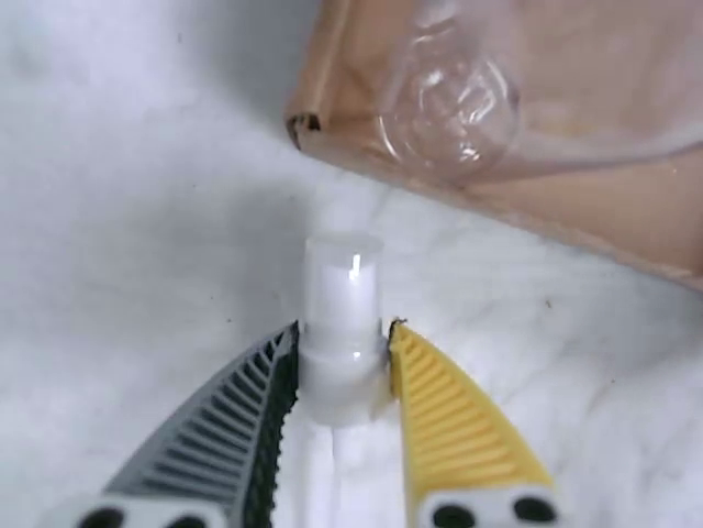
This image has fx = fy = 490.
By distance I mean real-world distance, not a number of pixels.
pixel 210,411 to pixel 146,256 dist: 2.4 inches
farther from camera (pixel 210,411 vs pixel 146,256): pixel 146,256
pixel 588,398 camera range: 6.1 inches
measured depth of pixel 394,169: 5.3 inches
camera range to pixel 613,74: 5.9 inches
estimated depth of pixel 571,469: 6.1 inches
